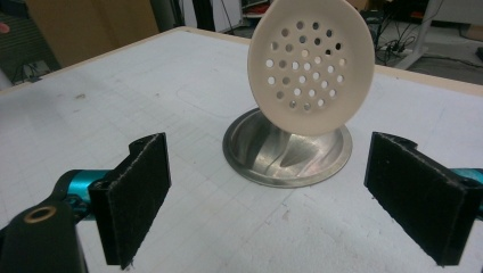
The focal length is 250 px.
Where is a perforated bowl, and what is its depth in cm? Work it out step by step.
Position in the image: (311, 54)
Edges: (248, 67), (373, 67)
Size in pixels = 373 - 248 = 125 px
True size: about 10.2 cm
Distance from the camera = focal length * true size / size in pixels = 250 * 10.2 / 125 = 20.4 cm
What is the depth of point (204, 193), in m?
0.24
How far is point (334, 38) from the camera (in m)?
0.20
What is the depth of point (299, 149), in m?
0.27
